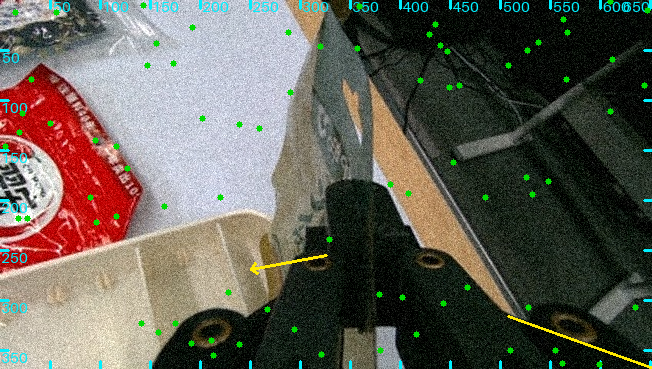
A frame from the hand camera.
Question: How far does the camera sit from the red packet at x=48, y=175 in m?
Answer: 0.245 metres

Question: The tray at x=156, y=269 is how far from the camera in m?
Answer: 0.237 metres

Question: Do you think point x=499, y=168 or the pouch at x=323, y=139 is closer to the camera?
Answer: the pouch at x=323, y=139

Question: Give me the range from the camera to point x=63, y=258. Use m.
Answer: 0.185 metres

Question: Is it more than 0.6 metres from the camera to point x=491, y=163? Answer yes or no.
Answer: yes

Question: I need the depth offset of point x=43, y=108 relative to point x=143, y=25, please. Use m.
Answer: -0.068 metres

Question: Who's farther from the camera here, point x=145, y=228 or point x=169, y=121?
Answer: point x=169, y=121

